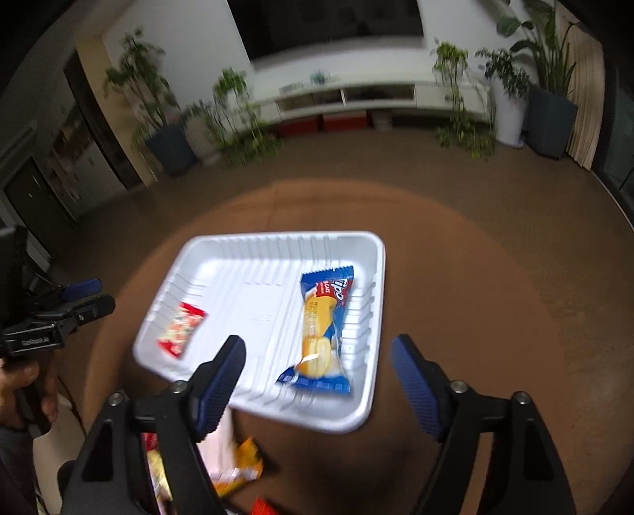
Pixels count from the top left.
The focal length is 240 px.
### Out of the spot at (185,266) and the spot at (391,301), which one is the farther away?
spot at (185,266)

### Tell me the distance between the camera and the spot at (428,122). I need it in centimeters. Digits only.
145.3

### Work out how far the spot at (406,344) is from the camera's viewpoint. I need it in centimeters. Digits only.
9.6

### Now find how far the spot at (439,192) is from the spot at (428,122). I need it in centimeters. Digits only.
92.0

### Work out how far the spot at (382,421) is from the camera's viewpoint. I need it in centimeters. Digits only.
17.4

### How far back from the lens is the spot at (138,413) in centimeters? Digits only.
5.6

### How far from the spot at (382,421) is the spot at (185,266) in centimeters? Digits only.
32.1

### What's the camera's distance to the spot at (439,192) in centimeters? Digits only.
102.4

